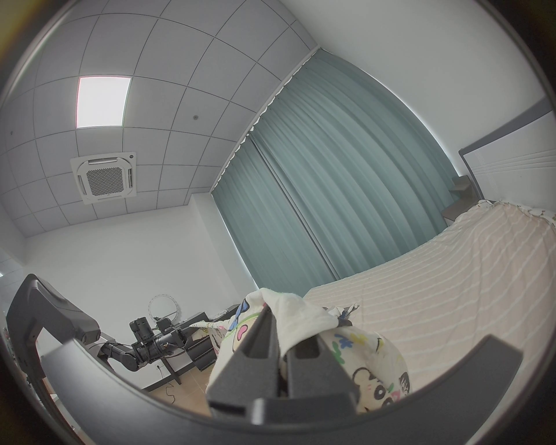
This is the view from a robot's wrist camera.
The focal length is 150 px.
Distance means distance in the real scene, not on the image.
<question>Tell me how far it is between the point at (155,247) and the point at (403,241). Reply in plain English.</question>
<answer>The direct distance between the point at (155,247) and the point at (403,241) works out to 3.63 m.</answer>
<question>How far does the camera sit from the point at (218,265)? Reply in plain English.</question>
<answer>The distance between the lens and the point at (218,265) is 2.64 m.</answer>
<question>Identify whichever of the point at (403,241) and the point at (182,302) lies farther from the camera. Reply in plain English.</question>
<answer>Between the point at (403,241) and the point at (182,302), the object deeper in the scene is the point at (182,302).</answer>
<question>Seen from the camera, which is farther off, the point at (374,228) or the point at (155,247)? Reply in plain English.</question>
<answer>Measured from the camera, the farther of the point at (374,228) and the point at (155,247) is the point at (155,247).</answer>
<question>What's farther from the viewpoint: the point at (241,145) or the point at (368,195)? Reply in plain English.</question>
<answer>Measured from the camera, the farther of the point at (241,145) and the point at (368,195) is the point at (241,145).</answer>
